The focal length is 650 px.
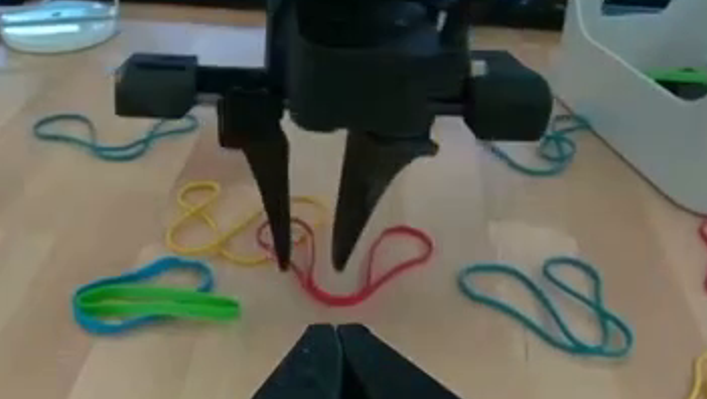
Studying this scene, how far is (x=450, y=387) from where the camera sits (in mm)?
288

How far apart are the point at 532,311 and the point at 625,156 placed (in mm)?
172

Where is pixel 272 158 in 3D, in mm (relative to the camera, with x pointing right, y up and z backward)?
(-36, 18, -284)

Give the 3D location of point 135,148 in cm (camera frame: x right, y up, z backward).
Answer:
(-14.7, 3.5, -42.7)

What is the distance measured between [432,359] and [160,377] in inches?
4.83

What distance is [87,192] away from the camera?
0.381m

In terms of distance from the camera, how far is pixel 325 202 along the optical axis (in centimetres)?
39.5

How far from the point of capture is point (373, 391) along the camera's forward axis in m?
0.080

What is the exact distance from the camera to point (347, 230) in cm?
31.2

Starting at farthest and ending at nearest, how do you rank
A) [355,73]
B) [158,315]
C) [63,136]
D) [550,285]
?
[63,136]
[550,285]
[158,315]
[355,73]

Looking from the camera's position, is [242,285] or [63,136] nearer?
[242,285]

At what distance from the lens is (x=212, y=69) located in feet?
0.894

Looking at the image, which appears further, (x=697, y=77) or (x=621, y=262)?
(x=697, y=77)

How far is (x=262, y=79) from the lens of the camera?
0.278 metres

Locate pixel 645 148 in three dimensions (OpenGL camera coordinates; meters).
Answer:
(0.177, 0.031, -0.435)

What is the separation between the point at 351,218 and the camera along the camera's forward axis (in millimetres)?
310

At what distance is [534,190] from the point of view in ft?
1.389

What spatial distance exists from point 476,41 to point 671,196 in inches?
9.88

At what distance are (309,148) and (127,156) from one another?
0.121 meters

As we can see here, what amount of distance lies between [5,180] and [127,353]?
0.175 m

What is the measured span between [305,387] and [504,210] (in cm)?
33.7

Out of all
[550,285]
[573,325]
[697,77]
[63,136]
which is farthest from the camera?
[697,77]

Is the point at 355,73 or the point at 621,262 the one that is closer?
the point at 355,73
